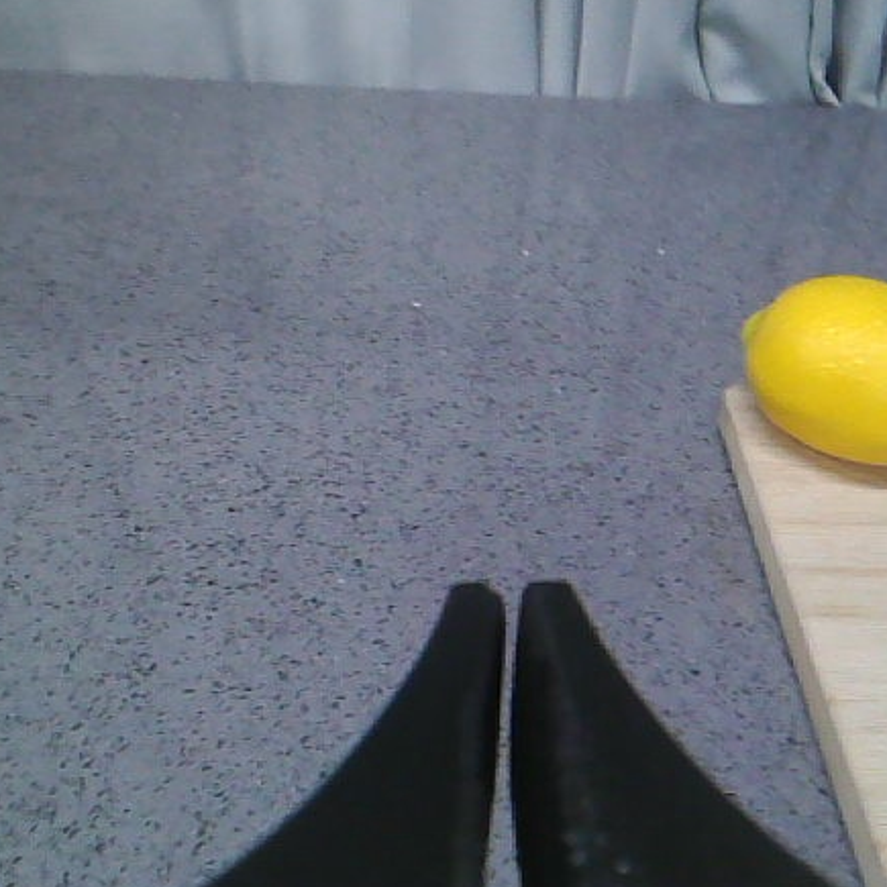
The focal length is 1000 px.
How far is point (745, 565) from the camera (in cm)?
35.8
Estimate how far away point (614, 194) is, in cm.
57.7
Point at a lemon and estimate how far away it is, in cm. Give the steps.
Location: (871, 374)
Edges: (872, 280), (872, 463)
Span in pixels = 463 - 280 = 183 px
True span ≈ 6.5 cm
Distance from the camera = focal length × true span / span in pixels = 1000 × 6.5 / 183 = 35.5 cm
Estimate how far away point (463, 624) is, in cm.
10.0
